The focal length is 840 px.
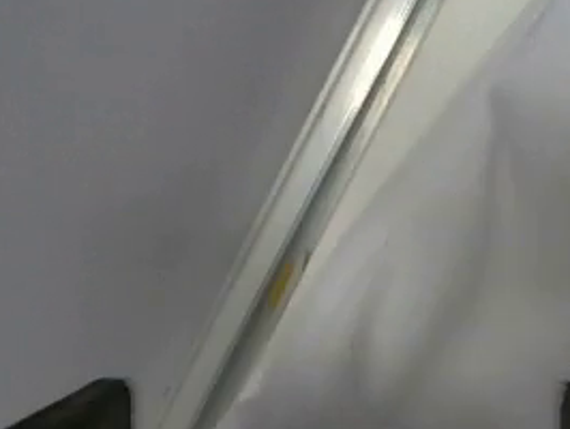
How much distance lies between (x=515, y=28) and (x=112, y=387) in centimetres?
12.4

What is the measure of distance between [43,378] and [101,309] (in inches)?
0.94

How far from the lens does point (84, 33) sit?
7.31 inches

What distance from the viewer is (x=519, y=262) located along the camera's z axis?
7.58 inches

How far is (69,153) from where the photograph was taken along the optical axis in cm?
19.9

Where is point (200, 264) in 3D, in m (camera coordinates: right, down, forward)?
(-0.025, 0.015, 0.252)

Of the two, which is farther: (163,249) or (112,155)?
(163,249)

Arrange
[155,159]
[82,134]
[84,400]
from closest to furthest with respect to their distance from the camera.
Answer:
[84,400] < [82,134] < [155,159]

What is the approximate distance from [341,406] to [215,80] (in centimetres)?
8.8

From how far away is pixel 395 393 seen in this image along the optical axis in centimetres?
20.1

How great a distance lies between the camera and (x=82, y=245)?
8.51 inches

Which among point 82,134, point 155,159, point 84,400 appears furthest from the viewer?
point 155,159

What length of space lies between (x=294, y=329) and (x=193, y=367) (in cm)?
4.5

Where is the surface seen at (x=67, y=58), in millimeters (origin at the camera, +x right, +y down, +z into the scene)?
(-45, -32, 185)

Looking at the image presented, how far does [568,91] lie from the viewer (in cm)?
19.1

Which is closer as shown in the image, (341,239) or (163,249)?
(341,239)

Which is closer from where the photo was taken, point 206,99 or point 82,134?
point 82,134

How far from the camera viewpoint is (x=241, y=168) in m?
0.243

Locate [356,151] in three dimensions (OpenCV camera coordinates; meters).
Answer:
(0.019, -0.016, 0.224)

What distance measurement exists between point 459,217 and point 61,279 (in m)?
0.100

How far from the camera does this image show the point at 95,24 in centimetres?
18.7

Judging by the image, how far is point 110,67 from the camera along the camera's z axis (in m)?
0.195

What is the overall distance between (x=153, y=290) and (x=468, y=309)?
0.307 ft
